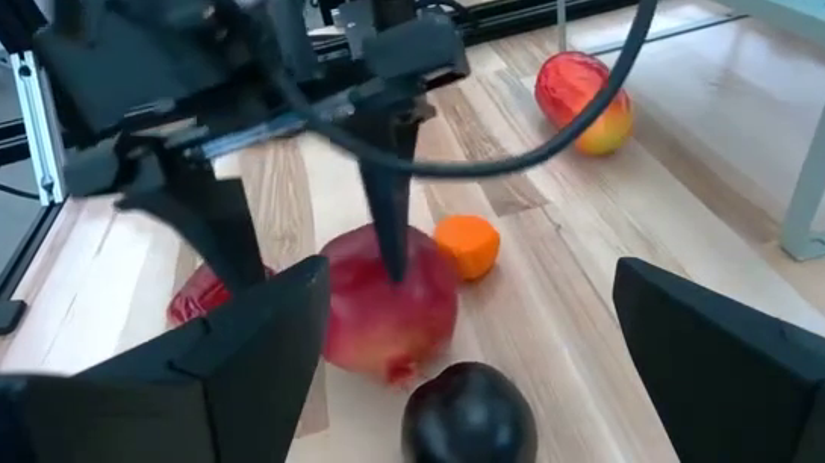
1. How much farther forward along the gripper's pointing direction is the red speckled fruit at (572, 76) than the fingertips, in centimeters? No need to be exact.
29 cm
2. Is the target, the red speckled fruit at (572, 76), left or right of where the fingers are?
Right
